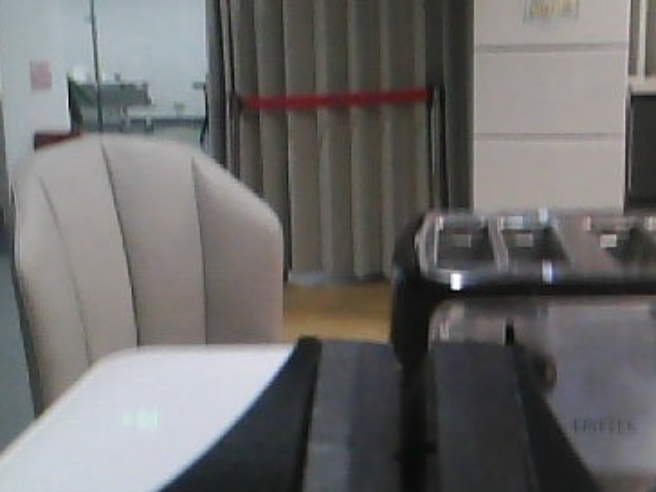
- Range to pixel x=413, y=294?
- 52.3 centimeters or so.
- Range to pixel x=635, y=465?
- 51.5 centimeters or so.
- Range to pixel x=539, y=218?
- 69.5 centimeters or so.
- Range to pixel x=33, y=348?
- 145.9 centimeters or so.
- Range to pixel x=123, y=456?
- 70.7 centimeters or so.
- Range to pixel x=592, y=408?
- 51.2 centimeters or so.
